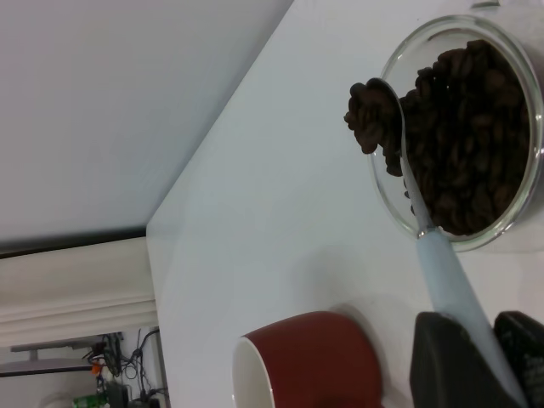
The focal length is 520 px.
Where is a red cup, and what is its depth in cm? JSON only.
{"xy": [310, 360], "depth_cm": 34.5}
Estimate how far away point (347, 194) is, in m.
0.39
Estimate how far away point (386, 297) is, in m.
0.36
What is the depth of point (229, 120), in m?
0.58
